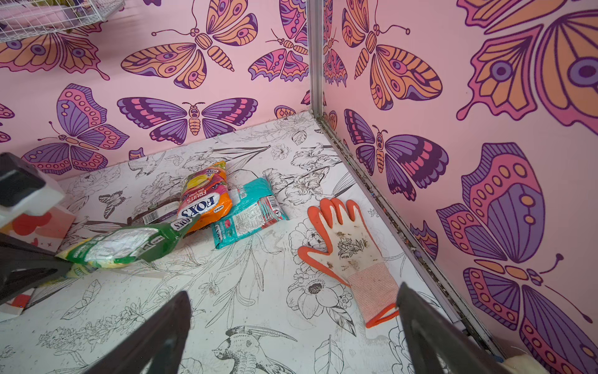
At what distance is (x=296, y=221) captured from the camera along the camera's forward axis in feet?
1.448

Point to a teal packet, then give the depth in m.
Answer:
(246, 213), 0.436 m

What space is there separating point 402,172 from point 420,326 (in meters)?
0.385

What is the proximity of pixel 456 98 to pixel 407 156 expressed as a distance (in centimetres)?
13.4

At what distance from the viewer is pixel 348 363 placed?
0.941 ft

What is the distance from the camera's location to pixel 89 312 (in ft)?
1.201

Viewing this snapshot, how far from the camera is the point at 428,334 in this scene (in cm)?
7.5

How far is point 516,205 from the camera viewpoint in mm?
240

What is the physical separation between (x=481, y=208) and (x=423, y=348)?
0.938 ft

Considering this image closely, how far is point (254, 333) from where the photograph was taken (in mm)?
321

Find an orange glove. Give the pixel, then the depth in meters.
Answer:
[346, 246], 0.372 meters

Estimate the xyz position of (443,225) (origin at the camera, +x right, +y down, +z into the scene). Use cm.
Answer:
(25.2, 6.7, 35.2)

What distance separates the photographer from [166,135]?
2.192ft

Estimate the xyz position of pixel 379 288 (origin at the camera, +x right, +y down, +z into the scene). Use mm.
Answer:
(132, 152, 323)

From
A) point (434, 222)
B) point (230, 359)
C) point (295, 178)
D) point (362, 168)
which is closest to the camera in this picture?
point (230, 359)

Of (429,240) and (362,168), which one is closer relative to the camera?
(429,240)

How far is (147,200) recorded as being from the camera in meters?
0.527

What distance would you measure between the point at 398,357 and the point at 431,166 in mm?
266

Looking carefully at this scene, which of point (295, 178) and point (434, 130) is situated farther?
point (295, 178)
